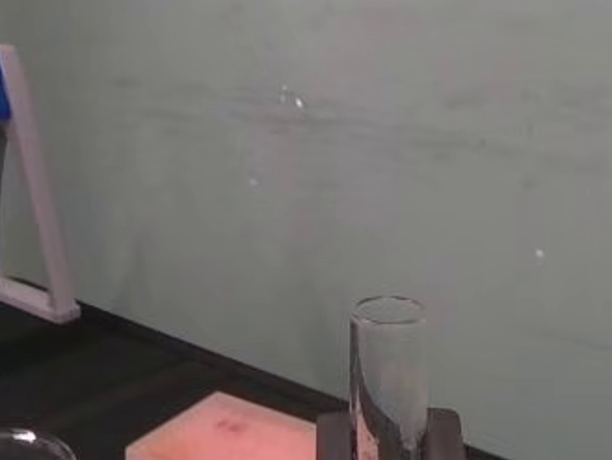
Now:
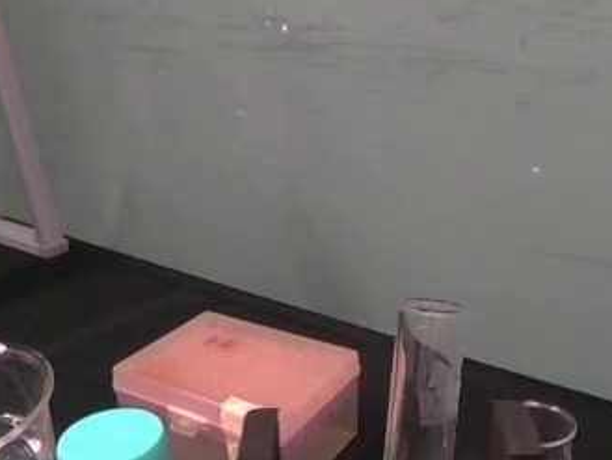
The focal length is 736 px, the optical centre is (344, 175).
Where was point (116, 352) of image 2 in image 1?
[128, 431]
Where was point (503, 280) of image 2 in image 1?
[506, 359]
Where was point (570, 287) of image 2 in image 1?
[572, 370]
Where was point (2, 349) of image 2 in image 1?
[32, 437]
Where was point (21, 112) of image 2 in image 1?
[42, 181]
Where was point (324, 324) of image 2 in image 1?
[330, 405]
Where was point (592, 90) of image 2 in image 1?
[596, 178]
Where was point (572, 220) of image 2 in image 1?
[574, 304]
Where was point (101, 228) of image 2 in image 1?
[109, 287]
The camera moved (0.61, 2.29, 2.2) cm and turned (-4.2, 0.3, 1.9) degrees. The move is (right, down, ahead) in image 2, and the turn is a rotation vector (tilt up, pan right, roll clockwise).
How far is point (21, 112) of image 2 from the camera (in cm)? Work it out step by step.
Match in image 1: (42, 181)
Lens distortion: small
Without the rotation = (42, 181) rotated by (4.2, -0.3, -1.9) degrees = (36, 137)
Parallax in y = 137 - 112 = 25 px
Pixels from centre = 137 - 175 = -38 px
Depth = (focal length * move down - pixels from centre * move ahead) / parallax = (736 * 2.29 - (-38) * 2.2) / 25 = (1685.44 - (-83.6)) / 25 = 1769.04 / 25 = 70.8 cm
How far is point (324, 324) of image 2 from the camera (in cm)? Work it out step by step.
Match in image 1: (330, 405)
Lens distortion: small
Without the rotation = (330, 405) rotated by (4.2, -0.3, -1.9) degrees = (333, 347)
Parallax in y = 347 - 324 = 23 px
Pixels from centre = 347 - 175 = 172 px
Depth = (focal length * move down - pixels from centre * move ahead) / parallax = (736 * 2.29 - 172 * 2.2) / 23 = (1685.44 - 378.4) / 23 = 1307.04 / 23 = 56.8 cm
